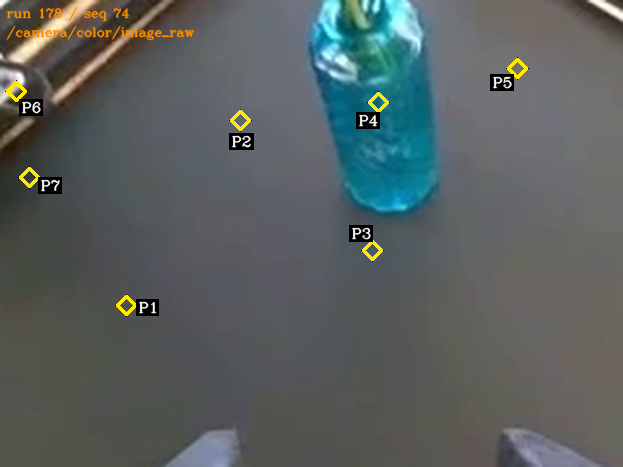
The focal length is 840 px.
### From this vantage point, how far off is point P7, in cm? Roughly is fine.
54

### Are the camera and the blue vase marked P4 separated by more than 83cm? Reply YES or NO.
NO

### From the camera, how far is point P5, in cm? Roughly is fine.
51

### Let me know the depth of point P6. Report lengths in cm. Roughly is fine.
55

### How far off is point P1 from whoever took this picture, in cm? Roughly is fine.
49

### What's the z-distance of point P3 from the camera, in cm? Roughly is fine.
47

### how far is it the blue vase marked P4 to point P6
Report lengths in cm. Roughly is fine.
27

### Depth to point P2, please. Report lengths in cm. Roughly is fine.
53

